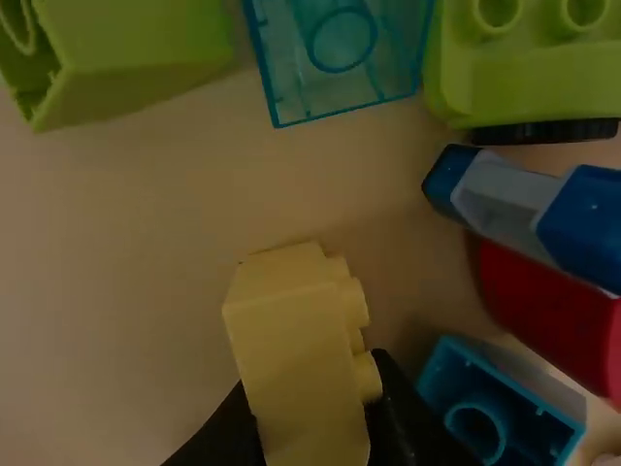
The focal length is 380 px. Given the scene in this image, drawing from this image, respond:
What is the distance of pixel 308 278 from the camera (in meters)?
0.069

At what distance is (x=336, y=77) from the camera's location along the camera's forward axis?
79 mm

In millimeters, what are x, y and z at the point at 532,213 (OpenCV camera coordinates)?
(35, -4, 62)

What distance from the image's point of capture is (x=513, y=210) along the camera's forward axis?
0.066 metres

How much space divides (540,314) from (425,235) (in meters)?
0.031

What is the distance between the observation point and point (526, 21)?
0.226 ft

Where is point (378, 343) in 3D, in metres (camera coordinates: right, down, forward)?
(0.016, 0.028, 0.101)

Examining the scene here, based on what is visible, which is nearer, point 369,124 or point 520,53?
point 520,53

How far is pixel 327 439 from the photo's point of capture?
0.070 m

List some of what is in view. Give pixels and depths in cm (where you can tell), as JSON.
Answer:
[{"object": "clear teal block", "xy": [340, 49]}, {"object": "pale yellow block", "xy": [296, 340], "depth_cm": 6.4}]

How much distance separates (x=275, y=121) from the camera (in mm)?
83

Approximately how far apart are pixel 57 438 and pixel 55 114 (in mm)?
83

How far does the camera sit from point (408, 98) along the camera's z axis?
88mm

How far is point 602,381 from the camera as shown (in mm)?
67

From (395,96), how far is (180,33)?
45mm

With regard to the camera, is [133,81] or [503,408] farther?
[503,408]
